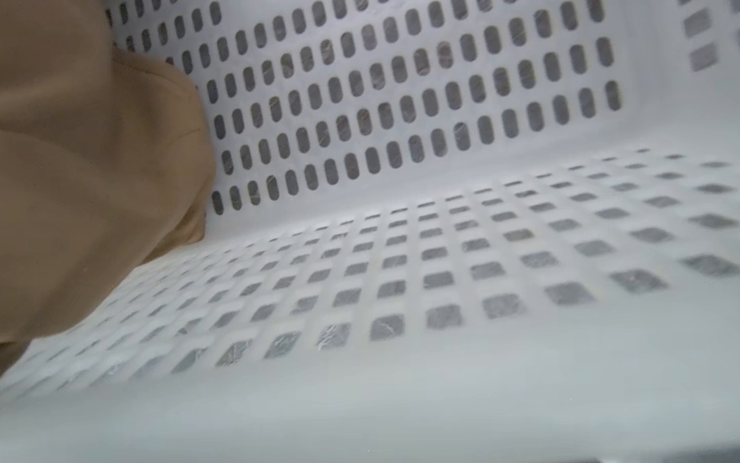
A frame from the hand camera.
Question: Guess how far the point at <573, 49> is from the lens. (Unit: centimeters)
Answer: 13.2 cm

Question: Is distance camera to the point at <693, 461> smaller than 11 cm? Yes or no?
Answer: no

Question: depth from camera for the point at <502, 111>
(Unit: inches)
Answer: 5.5 in

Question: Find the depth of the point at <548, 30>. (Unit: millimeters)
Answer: 132 mm

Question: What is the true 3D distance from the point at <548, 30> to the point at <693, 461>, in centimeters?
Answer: 16.8 cm

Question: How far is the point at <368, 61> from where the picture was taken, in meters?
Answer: 0.145 m

